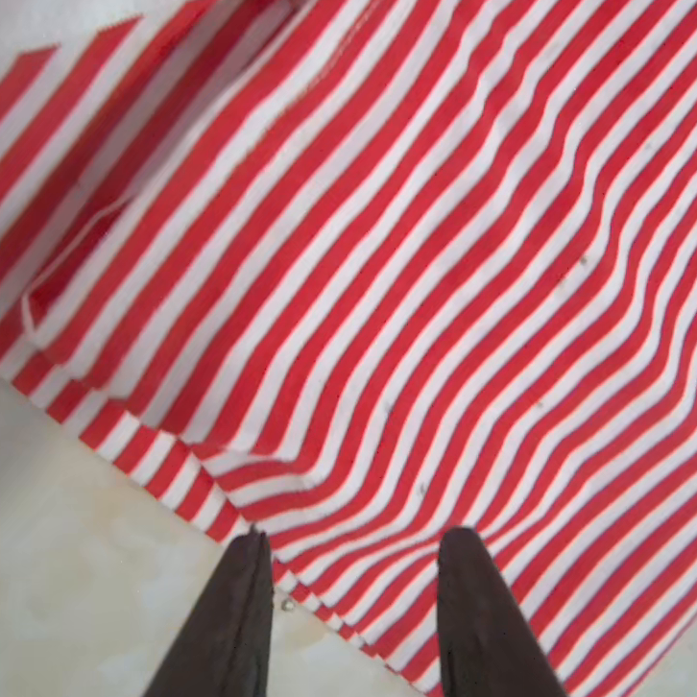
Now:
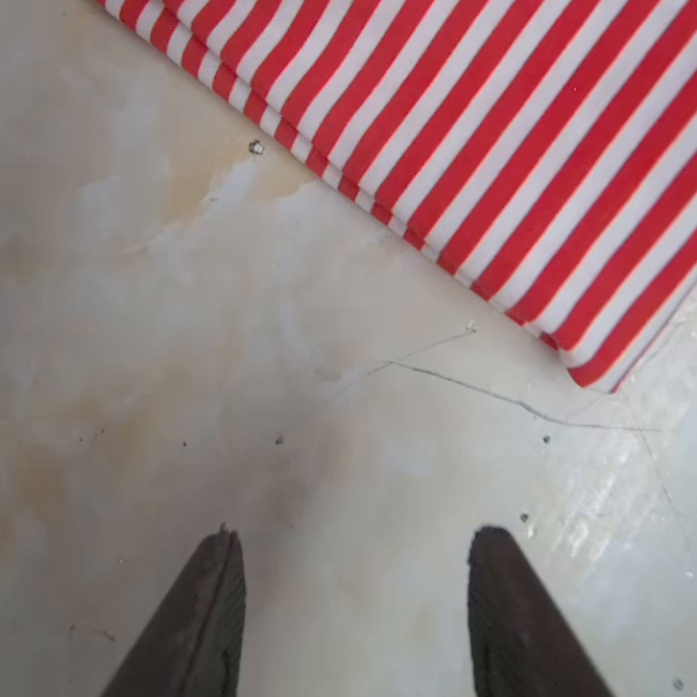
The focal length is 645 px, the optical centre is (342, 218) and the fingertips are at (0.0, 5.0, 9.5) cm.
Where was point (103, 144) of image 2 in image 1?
[133, 622]
